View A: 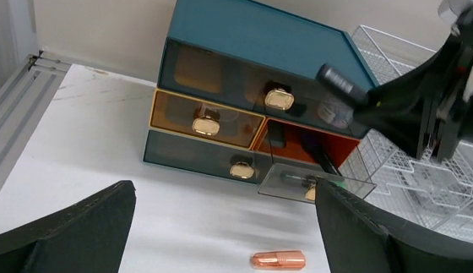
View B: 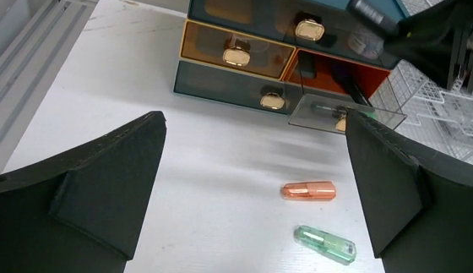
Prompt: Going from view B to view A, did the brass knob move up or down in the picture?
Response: Down

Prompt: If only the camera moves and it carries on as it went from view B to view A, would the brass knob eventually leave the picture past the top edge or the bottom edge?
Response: The bottom edge

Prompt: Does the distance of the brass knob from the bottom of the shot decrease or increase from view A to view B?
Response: Increase

